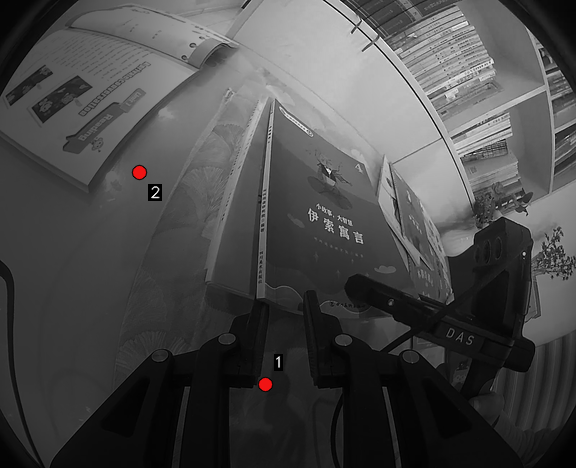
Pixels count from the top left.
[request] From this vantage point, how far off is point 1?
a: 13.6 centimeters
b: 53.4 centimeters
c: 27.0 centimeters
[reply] a: 13.6 centimeters
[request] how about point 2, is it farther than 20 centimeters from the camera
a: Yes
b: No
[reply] b: No
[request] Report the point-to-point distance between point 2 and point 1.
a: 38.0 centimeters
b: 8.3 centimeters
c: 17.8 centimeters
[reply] c: 17.8 centimeters
